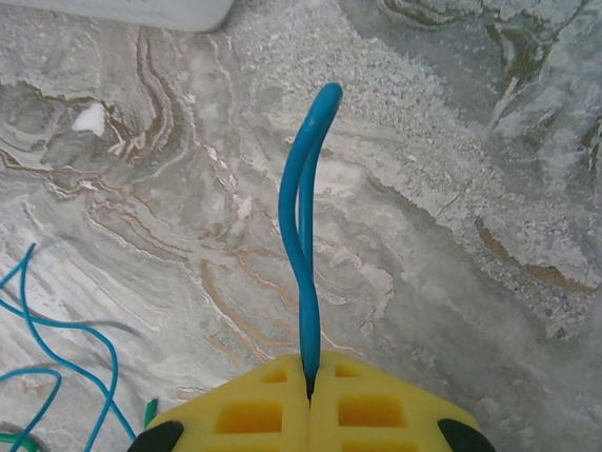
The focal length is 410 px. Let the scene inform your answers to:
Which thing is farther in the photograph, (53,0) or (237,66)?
(53,0)

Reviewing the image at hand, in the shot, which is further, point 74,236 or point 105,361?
point 74,236

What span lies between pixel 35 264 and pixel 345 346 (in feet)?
0.488

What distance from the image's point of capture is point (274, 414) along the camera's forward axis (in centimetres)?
7.1

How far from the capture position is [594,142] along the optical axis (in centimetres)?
13.5

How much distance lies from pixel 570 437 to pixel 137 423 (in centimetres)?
14.3

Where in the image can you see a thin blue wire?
(301, 220)

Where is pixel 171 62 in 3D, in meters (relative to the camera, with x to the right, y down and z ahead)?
(-0.065, -0.081, 0.203)

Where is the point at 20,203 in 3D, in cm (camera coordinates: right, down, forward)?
(-14.0, -1.1, 20.5)

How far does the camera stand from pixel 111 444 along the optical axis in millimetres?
154

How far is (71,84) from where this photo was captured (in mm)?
220

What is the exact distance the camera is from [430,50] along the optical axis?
0.163m

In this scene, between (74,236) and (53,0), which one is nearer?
(74,236)

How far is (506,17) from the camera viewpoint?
157mm

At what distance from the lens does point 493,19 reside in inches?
6.25

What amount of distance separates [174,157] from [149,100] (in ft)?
0.123

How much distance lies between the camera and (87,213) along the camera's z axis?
19.0 cm

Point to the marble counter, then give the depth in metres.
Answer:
(472, 177), 0.144 metres

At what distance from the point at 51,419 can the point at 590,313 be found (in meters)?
0.198
